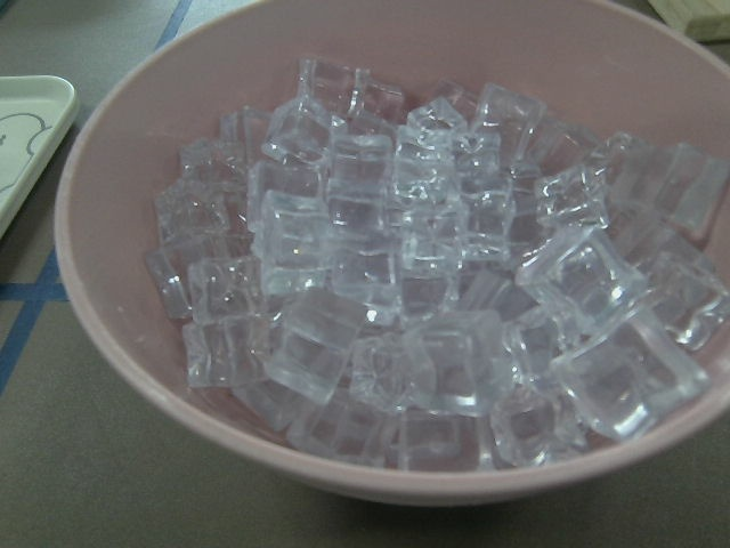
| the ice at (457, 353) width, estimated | 2.6 cm |
